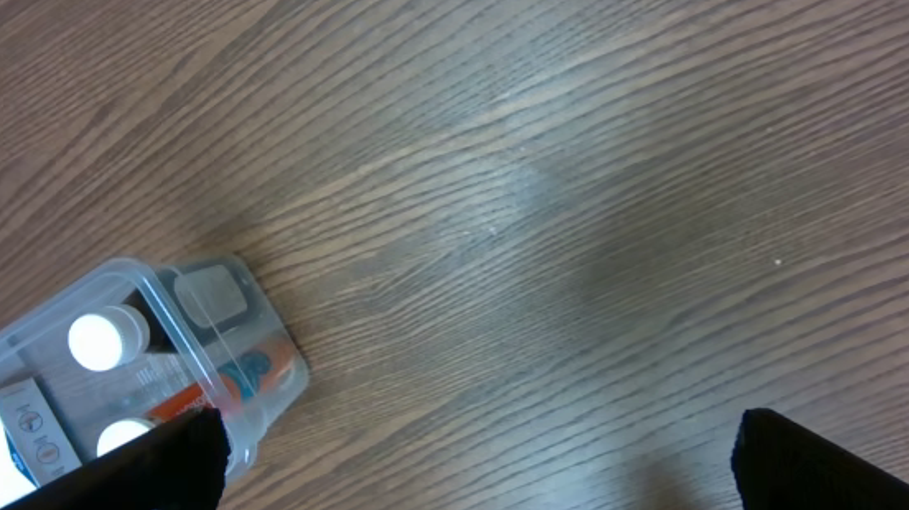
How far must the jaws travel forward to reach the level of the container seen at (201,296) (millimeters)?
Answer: 201 mm
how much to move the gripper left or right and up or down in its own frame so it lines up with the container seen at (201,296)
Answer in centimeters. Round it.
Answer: left by 16 cm, then down by 9 cm
